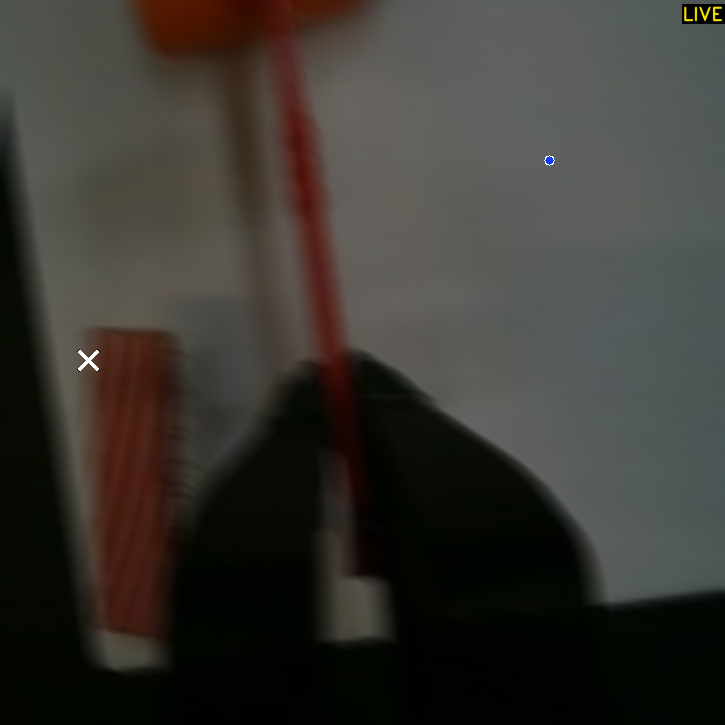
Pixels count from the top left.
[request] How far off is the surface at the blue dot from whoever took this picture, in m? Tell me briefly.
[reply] 0.195 m.
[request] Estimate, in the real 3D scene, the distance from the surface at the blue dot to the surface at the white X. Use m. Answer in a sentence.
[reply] The distance is about 0.155 m.
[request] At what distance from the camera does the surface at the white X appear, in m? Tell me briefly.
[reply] Roughly 0.180 m.
